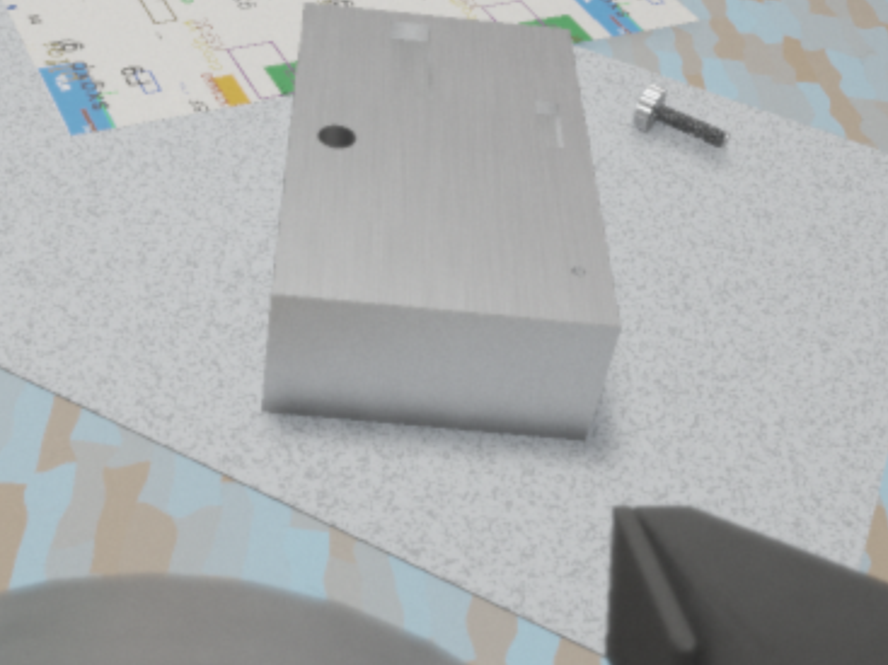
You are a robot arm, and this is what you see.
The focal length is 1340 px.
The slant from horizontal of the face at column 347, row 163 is 0 degrees.
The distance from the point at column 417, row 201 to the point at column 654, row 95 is 16.1 cm.
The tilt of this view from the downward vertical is 46 degrees.
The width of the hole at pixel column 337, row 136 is 1.3 cm.
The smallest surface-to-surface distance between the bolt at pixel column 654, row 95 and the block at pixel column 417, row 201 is 3.5 cm.
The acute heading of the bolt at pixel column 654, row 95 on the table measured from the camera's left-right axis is 31 degrees.
